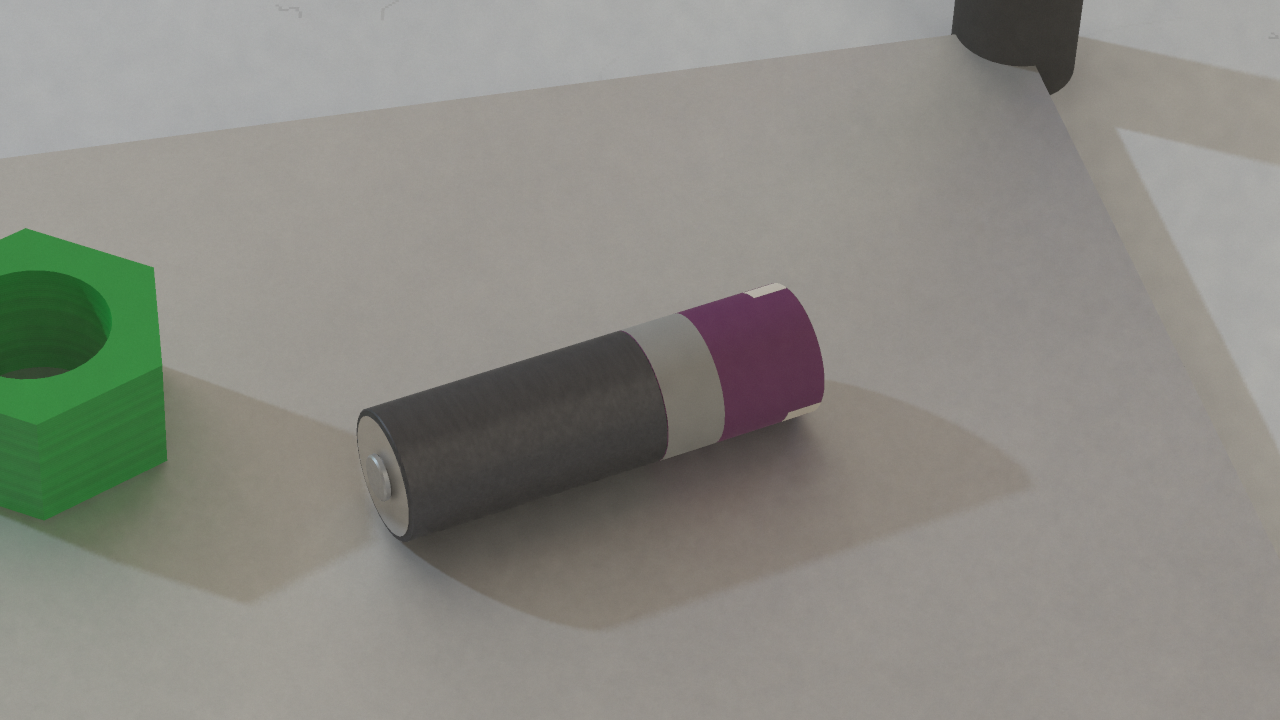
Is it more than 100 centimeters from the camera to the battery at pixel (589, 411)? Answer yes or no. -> no
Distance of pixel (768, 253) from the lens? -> 70.9 centimeters
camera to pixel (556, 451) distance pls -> 65.3 centimeters
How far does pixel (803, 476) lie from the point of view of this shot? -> 67.2 centimeters
